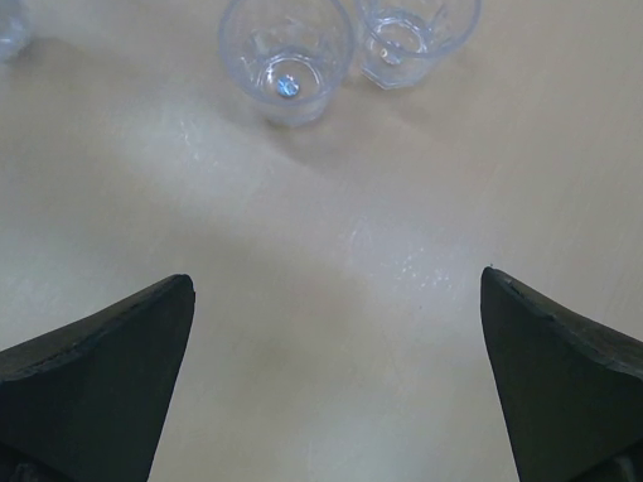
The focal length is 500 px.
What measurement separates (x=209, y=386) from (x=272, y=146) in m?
0.144

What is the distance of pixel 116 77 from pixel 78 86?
22 millimetres

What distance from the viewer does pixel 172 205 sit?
11.66 inches

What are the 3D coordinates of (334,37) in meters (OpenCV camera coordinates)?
(0.007, -0.109, 0.262)

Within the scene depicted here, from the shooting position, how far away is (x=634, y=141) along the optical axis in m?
0.308

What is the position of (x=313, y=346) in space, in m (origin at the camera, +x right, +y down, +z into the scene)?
(-0.004, 0.061, 0.296)

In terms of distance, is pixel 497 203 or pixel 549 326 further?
pixel 497 203

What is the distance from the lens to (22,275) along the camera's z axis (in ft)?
0.957

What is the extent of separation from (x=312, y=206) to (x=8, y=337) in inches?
7.30

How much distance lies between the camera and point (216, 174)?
29.8cm

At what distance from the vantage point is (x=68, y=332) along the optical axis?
0.336 feet

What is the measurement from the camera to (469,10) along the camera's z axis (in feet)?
0.833

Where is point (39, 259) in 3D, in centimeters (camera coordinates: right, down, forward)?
(-16.0, 1.0, 29.2)

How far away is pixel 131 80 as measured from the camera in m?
0.298

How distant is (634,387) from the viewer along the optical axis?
0.218ft

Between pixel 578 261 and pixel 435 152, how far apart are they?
11.4 centimetres

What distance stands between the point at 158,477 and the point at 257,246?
141 mm

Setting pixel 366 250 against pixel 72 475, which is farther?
pixel 366 250

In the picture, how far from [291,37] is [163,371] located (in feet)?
0.708

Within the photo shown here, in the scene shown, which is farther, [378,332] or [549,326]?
[378,332]

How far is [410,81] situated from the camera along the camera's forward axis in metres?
0.303
